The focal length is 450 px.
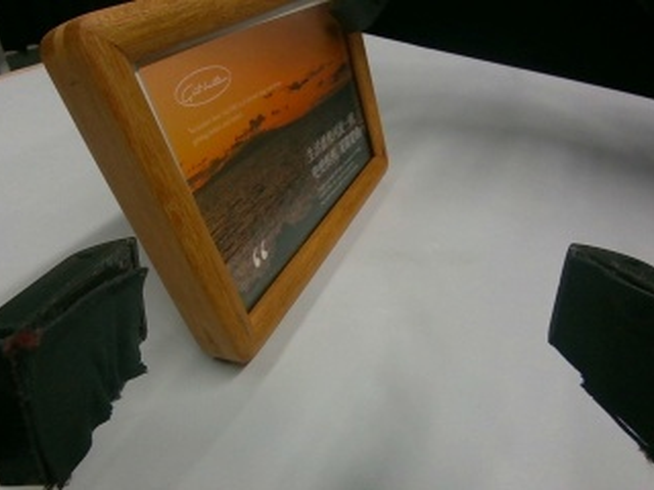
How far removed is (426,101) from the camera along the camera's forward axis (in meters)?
0.39

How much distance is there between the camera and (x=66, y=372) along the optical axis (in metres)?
0.06

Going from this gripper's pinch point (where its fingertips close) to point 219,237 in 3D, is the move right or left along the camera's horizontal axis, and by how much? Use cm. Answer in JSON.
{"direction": "left", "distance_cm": 4.2}

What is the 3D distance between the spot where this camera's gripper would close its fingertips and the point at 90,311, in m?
0.06

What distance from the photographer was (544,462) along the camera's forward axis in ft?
0.51

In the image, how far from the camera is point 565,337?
3.54 inches

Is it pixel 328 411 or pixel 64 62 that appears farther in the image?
pixel 328 411

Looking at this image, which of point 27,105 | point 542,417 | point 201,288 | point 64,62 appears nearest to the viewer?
point 64,62

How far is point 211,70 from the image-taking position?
0.502 feet

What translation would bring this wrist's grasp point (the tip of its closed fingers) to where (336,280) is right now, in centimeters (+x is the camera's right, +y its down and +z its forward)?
(0.0, 1.0, 9.9)

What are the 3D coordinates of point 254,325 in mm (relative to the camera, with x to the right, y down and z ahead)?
(-28, 31, 167)

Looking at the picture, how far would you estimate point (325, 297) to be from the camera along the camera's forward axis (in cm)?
20.4

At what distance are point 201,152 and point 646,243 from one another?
256mm

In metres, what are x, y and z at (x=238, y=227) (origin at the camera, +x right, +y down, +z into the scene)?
(-0.033, -0.006, 0.164)

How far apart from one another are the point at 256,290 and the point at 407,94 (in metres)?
0.29

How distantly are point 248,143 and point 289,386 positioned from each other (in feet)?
0.31

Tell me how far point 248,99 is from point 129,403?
0.396 feet

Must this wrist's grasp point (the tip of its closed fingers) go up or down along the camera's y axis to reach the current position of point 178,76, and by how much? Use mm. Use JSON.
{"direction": "up", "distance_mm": 62}

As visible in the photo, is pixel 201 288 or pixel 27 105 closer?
pixel 201 288

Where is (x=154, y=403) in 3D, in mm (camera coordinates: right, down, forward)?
(-62, 57, 156)

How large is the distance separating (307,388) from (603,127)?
1.189 ft

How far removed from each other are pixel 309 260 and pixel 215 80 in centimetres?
8.5

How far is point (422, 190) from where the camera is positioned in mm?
282

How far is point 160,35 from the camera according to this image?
5.06 inches

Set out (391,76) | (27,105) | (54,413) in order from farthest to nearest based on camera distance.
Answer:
(391,76) > (27,105) > (54,413)

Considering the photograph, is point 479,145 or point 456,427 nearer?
point 456,427

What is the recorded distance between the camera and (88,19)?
112 mm
